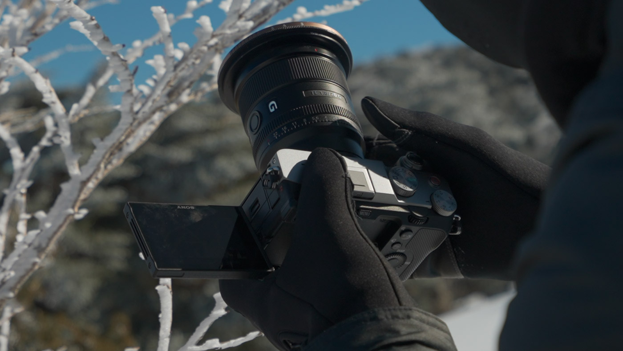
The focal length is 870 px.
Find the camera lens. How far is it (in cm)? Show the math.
Position in the image: (293, 90)
Endpoints: (243, 40), (359, 157)
Apparent size = √((359 − 243)² + (157 − 40)²) = 165 px
Actual size ≈ 11.9 cm
Distance = focal length × actual size ÷ apparent size = 870 × 11.9 ÷ 165 = 62.7 cm
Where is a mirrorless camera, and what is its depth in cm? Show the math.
Position in the image: (281, 146)
Endpoints: (134, 234), (415, 154)
Apparent size = √((415 − 134)² + (234 − 154)²) = 292 px
Actual size ≈ 20.3 cm
Distance = focal length × actual size ÷ apparent size = 870 × 20.3 ÷ 292 = 60.5 cm
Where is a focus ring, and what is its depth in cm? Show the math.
Position in the image: (287, 76)
Endpoints: (241, 91), (337, 65)
Apparent size = √((337 − 241)² + (91 − 65)²) = 99 px
Actual size ≈ 7.3 cm
Distance = focal length × actual size ÷ apparent size = 870 × 7.3 ÷ 99 = 64.2 cm
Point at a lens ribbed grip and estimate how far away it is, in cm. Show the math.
Position in the image: (301, 115)
Endpoints: (255, 136), (349, 110)
Apparent size = √((349 − 255)² + (136 − 110)²) = 98 px
Actual size ≈ 6.9 cm
Distance = focal length × actual size ÷ apparent size = 870 × 6.9 ÷ 98 = 61.3 cm
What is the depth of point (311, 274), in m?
0.535
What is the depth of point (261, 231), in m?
0.593
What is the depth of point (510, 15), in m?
0.429
